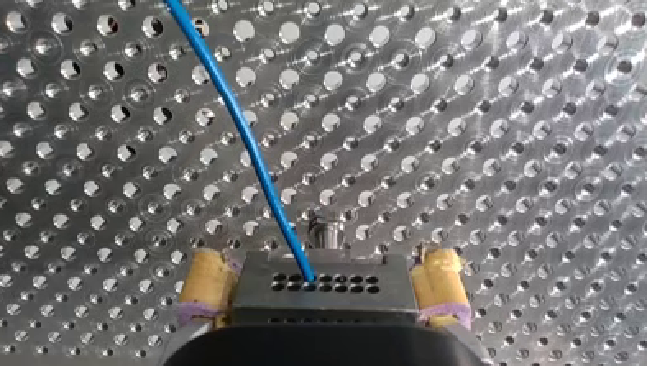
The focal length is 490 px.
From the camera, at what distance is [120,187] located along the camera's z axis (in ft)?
0.83

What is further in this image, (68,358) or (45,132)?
(68,358)

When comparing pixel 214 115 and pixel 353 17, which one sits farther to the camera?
pixel 214 115

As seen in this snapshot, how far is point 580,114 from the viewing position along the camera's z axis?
0.24 m

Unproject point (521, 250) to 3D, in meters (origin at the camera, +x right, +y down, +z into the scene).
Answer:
(0.106, 0.036, 0.267)

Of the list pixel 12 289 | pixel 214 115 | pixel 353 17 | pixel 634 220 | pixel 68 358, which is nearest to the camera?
pixel 353 17

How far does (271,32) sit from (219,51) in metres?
0.03

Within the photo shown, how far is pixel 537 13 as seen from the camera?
8.56 inches

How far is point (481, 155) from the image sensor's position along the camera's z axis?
0.24 m

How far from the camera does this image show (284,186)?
0.827ft

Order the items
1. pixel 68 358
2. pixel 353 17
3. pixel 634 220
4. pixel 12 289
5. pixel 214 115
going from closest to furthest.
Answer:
pixel 353 17
pixel 214 115
pixel 634 220
pixel 12 289
pixel 68 358

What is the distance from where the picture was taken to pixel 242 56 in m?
0.23

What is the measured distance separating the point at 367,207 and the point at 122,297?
150 millimetres

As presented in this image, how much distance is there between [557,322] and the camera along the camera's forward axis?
0.29 metres

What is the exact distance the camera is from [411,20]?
21.8cm

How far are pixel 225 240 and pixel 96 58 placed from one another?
0.356 ft

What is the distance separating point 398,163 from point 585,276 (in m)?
0.13

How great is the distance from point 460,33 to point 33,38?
0.19 m

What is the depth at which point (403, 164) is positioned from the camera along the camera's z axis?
24.7 cm

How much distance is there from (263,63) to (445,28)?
0.08 meters

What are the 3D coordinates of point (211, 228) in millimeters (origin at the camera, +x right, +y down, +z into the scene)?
(-61, 25, 265)

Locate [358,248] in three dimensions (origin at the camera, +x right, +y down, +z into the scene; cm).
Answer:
(1.9, 3.6, 26.8)
